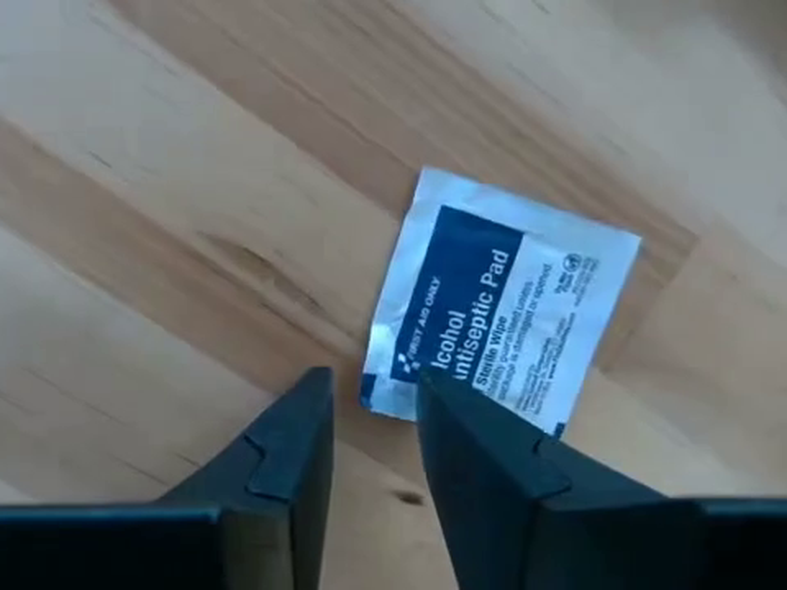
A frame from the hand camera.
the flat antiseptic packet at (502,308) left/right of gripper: Right.
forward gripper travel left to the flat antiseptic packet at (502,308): 0.4 inches.
